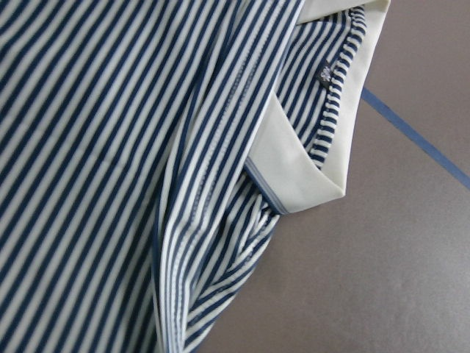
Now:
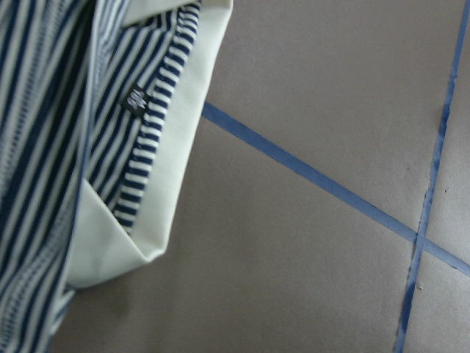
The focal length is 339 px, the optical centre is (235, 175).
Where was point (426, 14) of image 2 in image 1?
out of view
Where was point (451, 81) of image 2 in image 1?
out of view
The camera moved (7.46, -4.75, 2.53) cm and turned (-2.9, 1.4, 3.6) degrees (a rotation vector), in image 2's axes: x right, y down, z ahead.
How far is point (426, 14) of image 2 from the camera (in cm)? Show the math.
In image 1: out of view, so can't triangulate
Depth by eye ≈ 33.5 cm
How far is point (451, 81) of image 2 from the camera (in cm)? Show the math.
In image 1: out of view, so can't triangulate
Depth by eye ≈ 34.3 cm
